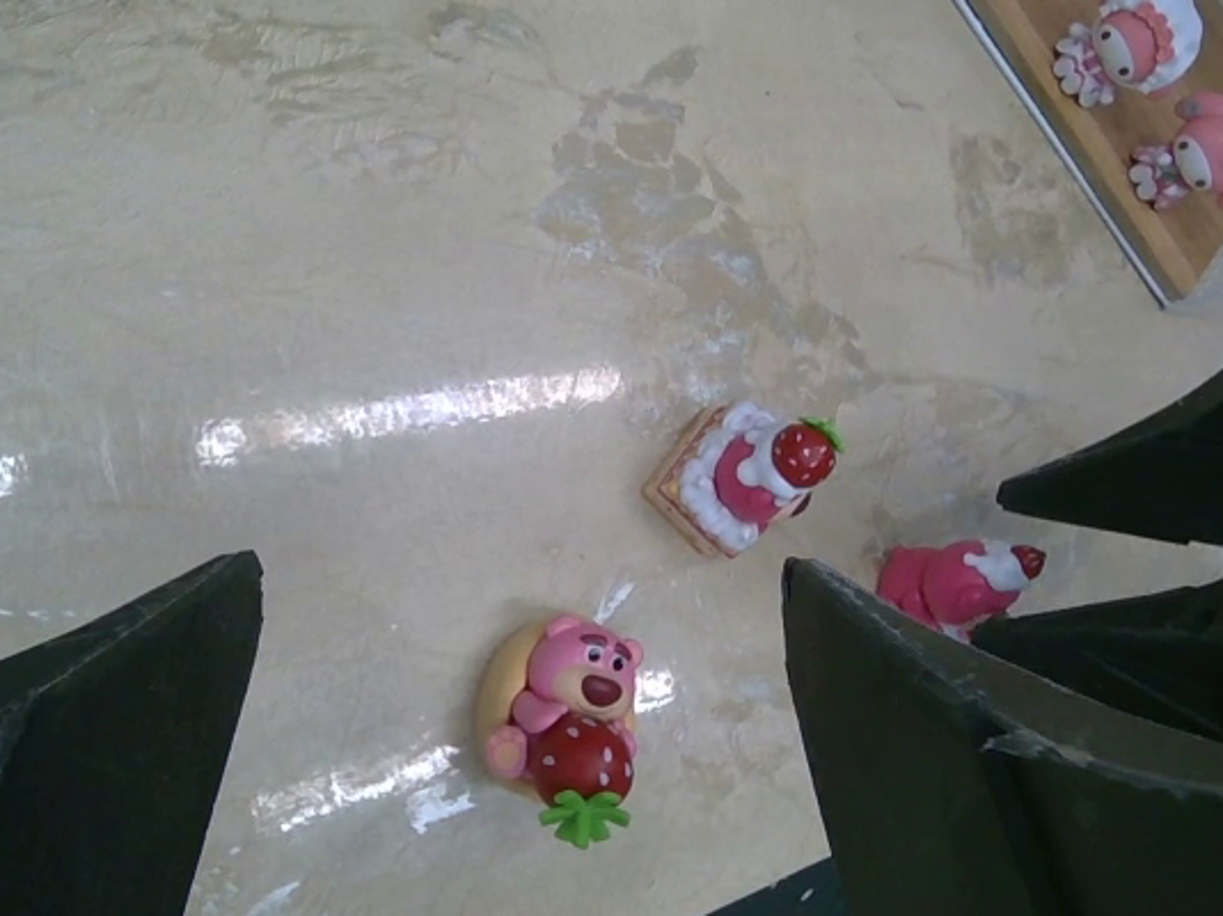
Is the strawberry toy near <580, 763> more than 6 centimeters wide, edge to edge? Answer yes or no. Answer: no
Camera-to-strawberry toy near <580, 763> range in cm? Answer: 26.0 centimeters
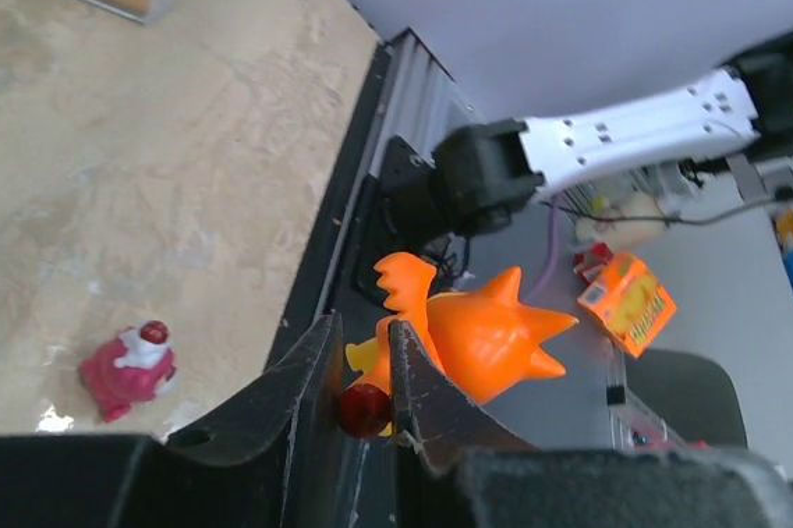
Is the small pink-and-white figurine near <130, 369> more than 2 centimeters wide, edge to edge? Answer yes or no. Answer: yes
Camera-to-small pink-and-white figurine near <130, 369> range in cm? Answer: 26.0 centimeters
